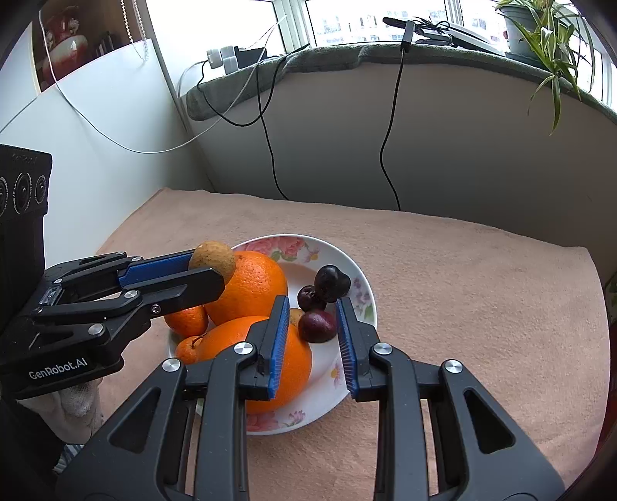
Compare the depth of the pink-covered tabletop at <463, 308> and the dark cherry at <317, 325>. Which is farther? the pink-covered tabletop
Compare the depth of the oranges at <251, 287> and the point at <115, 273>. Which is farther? the oranges at <251, 287>
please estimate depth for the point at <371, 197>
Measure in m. around 0.417m
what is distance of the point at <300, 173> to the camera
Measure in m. around 0.451m
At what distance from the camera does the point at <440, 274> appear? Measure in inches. around 7.7in
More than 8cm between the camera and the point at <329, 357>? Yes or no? yes
